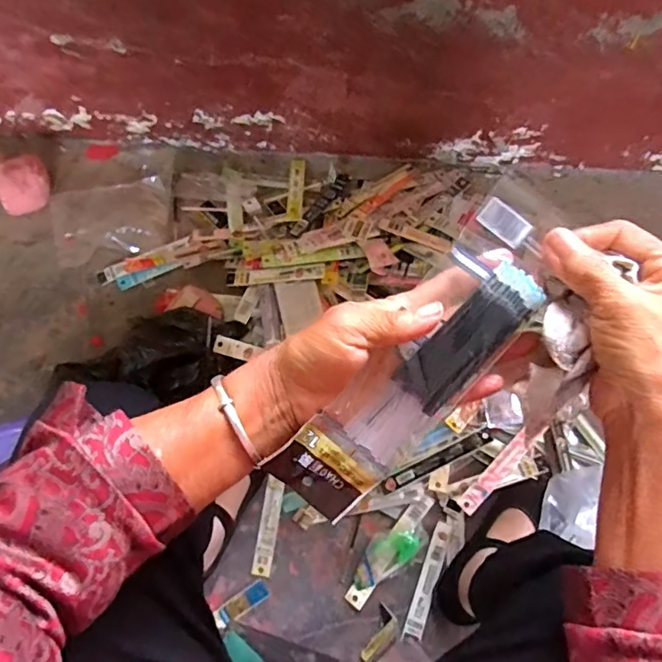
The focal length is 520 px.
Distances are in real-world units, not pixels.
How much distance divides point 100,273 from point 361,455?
2.372 ft

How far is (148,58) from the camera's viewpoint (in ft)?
2.576

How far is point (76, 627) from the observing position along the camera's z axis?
0.283 m

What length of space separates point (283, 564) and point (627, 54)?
2.806 ft

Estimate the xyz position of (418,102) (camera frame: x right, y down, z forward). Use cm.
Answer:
(13.9, -36.3, 82.1)

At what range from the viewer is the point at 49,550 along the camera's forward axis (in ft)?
0.847

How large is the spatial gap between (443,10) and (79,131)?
67.7 cm

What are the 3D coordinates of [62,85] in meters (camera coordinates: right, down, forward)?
(-0.459, -0.419, 0.881)

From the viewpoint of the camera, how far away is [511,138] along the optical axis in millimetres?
889

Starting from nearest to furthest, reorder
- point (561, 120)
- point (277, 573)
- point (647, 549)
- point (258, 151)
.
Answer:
point (647, 549) < point (277, 573) < point (561, 120) < point (258, 151)

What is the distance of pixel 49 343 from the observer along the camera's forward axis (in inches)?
32.68

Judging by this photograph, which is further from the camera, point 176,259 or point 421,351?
point 176,259

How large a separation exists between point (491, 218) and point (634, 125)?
2.404 ft

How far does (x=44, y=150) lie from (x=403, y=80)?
27.81 inches

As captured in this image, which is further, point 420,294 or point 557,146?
point 557,146

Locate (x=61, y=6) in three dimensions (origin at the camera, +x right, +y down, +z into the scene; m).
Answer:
(-0.380, -0.458, 0.728)

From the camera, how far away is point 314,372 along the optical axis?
28.3cm

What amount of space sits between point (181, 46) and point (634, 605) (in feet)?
2.754

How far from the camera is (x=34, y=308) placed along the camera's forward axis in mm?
858

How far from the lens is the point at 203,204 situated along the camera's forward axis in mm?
935

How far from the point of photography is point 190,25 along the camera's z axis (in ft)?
2.423

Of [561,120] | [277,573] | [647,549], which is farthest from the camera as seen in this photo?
[561,120]
